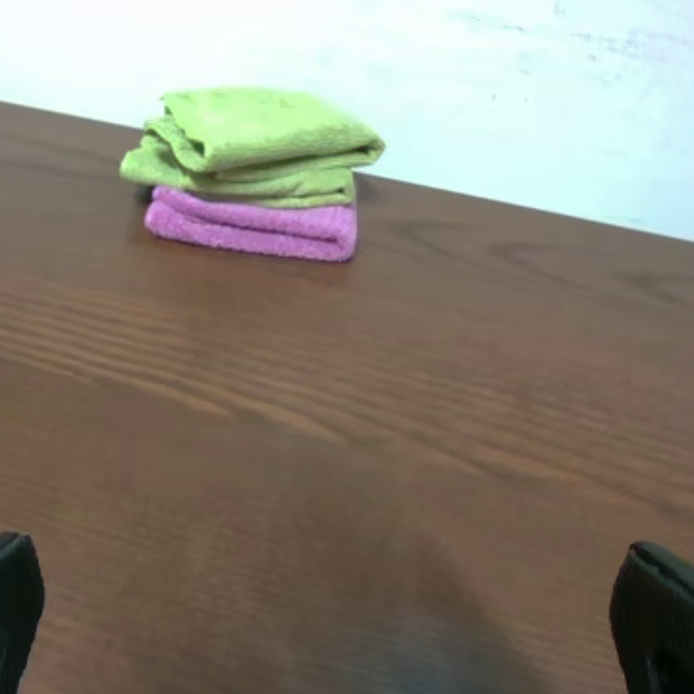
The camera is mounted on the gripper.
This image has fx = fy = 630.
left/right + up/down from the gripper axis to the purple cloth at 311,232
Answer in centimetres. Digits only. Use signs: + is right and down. [-0.9, 5.2]
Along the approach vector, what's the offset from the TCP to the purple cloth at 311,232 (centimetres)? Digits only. 37.4
